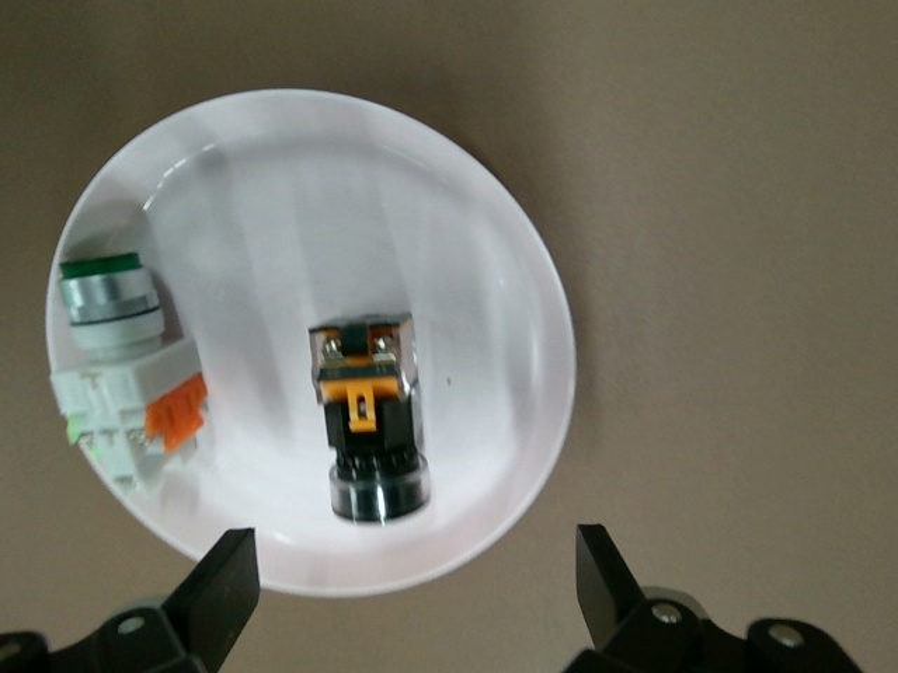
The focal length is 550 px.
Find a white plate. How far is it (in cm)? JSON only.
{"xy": [477, 253], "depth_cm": 18.8}
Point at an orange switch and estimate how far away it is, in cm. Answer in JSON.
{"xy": [369, 417], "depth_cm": 17.0}
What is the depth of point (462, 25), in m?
0.172
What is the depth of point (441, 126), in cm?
18.1
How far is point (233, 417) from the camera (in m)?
0.213
